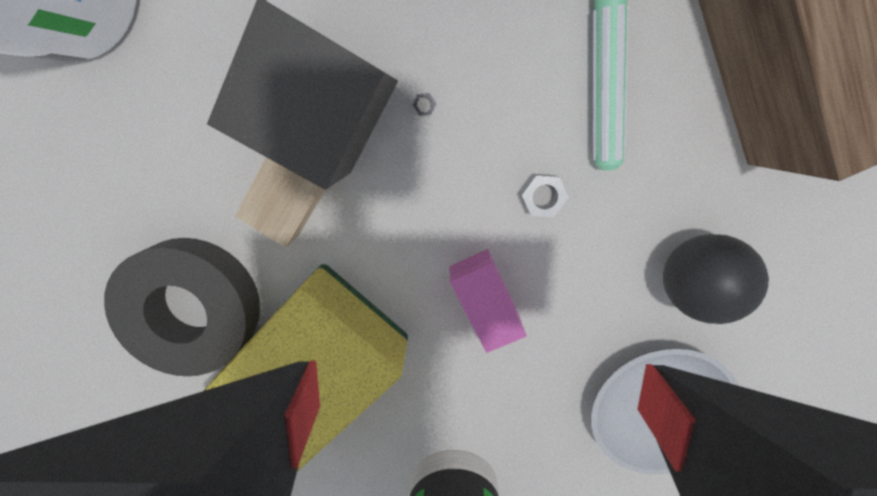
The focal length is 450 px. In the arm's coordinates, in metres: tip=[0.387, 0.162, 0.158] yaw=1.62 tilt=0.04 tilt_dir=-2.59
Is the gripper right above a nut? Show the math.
Nut: pixel (554, 200)
Where the gripper would land: (460, 224)
Error right in the picture ≈ 0.045 m
Error up in the picture ≈ 0.015 m
Picture right, in the arm's axes = (cos(yaw), sin(yaw)) = (cos(1.62), sin(1.62)) = (-0.049, 0.999)
Picture up, in the arm's axes = (-sin(yaw), cos(yaw)) = (-0.999, -0.049)
Move = error right · picture right + error up · picture up = 0.045 · (-0.049, 0.999) + 0.015 · (-0.999, -0.049) = (-0.017, 0.044) m
Goal = tip + move = (0.387, 0.162) + (-0.017, 0.044) = (0.370, 0.206) m
Distance to move = √((-0.017)² + 0.044²) = 0.047 m
Lined up (within 0.02 m)? 0.047 ≥ 0.02, so no
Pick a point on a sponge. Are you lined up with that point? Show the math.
Sponge: pixel (338, 346)
Where the gripper would land: (460, 224)
Error right in the picture ≈ -0.055 m
Error up in the picture ≈ -0.049 m
Picture right, in the arm's axes = (cos(yaw), sin(yaw)) = (cos(1.62), sin(1.62)) = (-0.049, 0.999)
Picture up, in the arm's axes = (-sin(yaw), cos(yaw)) = (-0.999, -0.049)
Move = error right · picture right + error up · picture up = -0.055 · (-0.049, 0.999) + (-0.049) · (-0.999, -0.049) = (0.052, -0.053) m
Goal = tip + move = (0.387, 0.162) + (0.052, -0.053) = (0.439, 0.109) m
Distance to move = √(0.052² + (-0.053)²) = 0.074 m
Lined up (within 0.02 m)? 0.074 ≥ 0.02, so no
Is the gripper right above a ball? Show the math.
Ball: pixel (716, 278)
Where the gripper would land: (460, 224)
Error right in the picture ≈ 0.110 m
Error up in the picture ≈ -0.011 m
Picture right, in the arm's axes = (cos(yaw), sin(yaw)) = (cos(1.62), sin(1.62)) = (-0.049, 0.999)
Picture up, in the arm's axes = (-sin(yaw), cos(yaw)) = (-0.999, -0.049)
Move = error right · picture right + error up · picture up = 0.110 · (-0.049, 0.999) + (-0.011) · (-0.999, -0.049) = (0.006, 0.110) m
Goal = tip + move = (0.387, 0.162) + (0.006, 0.110) = (0.393, 0.272) m
Distance to move = √(0.006² + 0.110²) = 0.110 m
Lined up (within 0.02 m)? 0.110 ≥ 0.02, so no
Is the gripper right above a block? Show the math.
Block: pixel (486, 301)
Where the gripper would land: (460, 224)
Error right in the picture ≈ 0.012 m
Error up in the picture ≈ -0.032 m
Picture right, in the arm's axes = (cos(yaw), sin(yaw)) = (cos(1.62), sin(1.62)) = (-0.049, 0.999)
Picture up, in the arm's axes = (-sin(yaw), cos(yaw)) = (-0.999, -0.049)
Move = error right · picture right + error up · picture up = 0.012 · (-0.049, 0.999) + (-0.032) · (-0.999, -0.049) = (0.031, 0.014) m
Goal = tip + move = (0.387, 0.162) + (0.031, 0.014) = (0.418, 0.176) m
Distance to move = √(0.031² + 0.014²) = 0.034 m
Lined up (within 0.02 m)? 0.034 ≥ 0.02, so no
